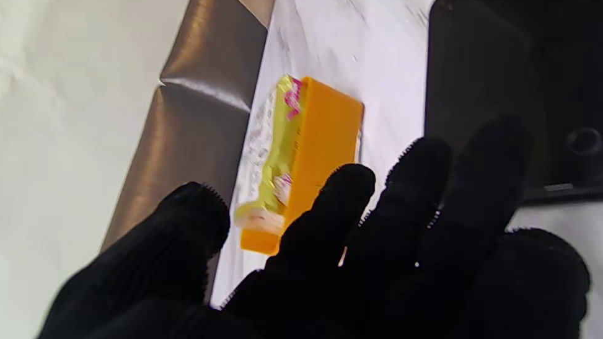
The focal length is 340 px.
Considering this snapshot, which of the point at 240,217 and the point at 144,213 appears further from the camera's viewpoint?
the point at 144,213

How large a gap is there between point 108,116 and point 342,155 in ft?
1.457

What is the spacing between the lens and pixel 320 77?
439 millimetres

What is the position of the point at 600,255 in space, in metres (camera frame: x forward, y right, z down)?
(0.141, 0.127, 0.036)

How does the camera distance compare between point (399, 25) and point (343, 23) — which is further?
point (343, 23)

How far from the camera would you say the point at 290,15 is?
627 mm

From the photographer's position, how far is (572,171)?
0.141 metres

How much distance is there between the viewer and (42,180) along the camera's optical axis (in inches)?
19.63

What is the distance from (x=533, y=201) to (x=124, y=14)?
67.3 cm

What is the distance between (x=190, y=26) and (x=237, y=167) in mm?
290

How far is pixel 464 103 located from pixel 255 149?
7.41 inches

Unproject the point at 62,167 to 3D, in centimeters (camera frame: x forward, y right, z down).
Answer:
(51.4, -36.6, -0.3)

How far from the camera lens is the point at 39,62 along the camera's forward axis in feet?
1.697

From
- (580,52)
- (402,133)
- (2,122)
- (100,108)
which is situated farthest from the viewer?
(100,108)

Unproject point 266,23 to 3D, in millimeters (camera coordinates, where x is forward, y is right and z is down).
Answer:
(764, -78, -329)

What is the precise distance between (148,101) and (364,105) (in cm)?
43.0

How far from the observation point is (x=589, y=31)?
0.151 m

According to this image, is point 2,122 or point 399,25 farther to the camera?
point 2,122

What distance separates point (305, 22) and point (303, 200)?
1.237 feet

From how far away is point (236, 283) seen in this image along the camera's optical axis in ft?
1.639

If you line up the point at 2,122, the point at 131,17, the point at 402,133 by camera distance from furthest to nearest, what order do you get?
the point at 131,17 > the point at 2,122 > the point at 402,133

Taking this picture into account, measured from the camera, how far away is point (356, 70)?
1.190 feet

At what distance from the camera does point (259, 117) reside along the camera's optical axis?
35.0 centimetres
